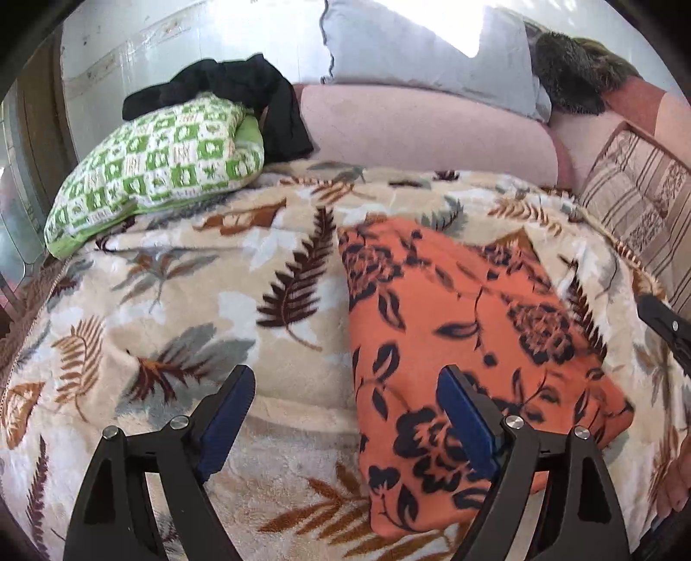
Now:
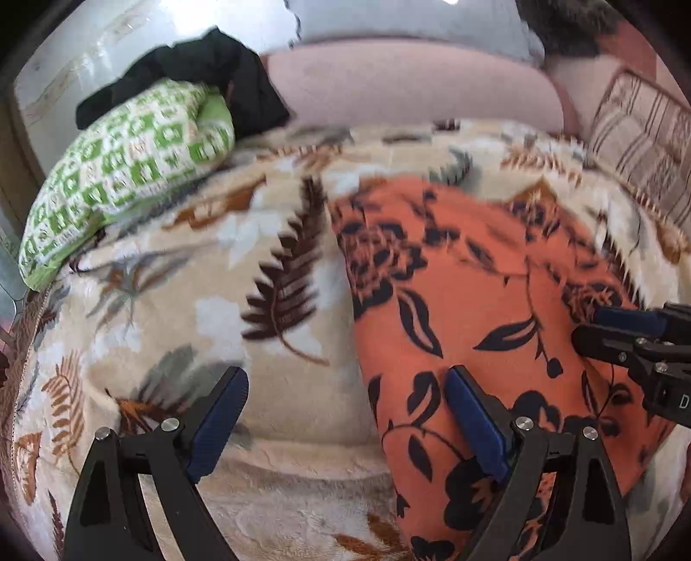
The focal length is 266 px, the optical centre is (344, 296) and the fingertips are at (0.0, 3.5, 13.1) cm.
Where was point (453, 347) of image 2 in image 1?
[413, 330]
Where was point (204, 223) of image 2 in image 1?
[232, 231]
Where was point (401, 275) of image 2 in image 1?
[384, 279]
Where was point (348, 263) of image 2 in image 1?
[348, 273]
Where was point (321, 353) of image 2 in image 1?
[316, 342]
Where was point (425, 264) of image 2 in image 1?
[402, 275]
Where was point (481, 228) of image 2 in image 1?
[451, 262]
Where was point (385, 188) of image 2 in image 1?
[384, 224]
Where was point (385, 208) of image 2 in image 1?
[380, 238]
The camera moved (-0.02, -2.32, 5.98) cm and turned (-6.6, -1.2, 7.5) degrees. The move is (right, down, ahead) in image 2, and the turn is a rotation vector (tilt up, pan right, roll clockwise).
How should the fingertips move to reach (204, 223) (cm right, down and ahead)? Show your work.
In image 1: (232, 231)
Lens distortion: too large to triangulate
Estimated depth ≈ 26.2 cm
Right of the camera ≈ -15.8 cm
Down from the camera ≈ -8.3 cm
Offset = (right, down, depth) - fingertips = (-15.8, -8.3, 26.2) - (0.0, 3.5, 13.1) = (-15.8, -11.8, 13.1) cm
Would the fingertips close on that exact spot? no
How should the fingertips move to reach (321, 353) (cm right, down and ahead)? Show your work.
In image 1: (316, 342)
Lens distortion: small
Without the rotation = (316, 342) rotated by (6.6, 1.2, -7.5) degrees = (326, 314)
Disparity in y = 314 - 353 = -39 px
Pixels from centre = 314 - 296 = 18 px
Depth = (focal length · move down - pixels from centre · move ahead) / disparity = (266 · (-2.32) - 18 · 5.98) / (-39) = (-617.12 - 107.64) / (-39) = -724.76 / (-39) = 18.6 cm
Right of the camera = (x - centre x) · depth / focal length = (321 - 344) · 18.6 / 266 = -1.6 cm
Down from the camera = (y - centre y) · depth / focal length = (353 - 296) · 18.6 / 266 = 4.0 cm
Offset = (right, down, depth) - fingertips = (-1.6, 4.0, 18.6) - (0.0, 3.5, 13.1) = (-1.6, 0.5, 5.5) cm
Would the fingertips close on that exact spot? no
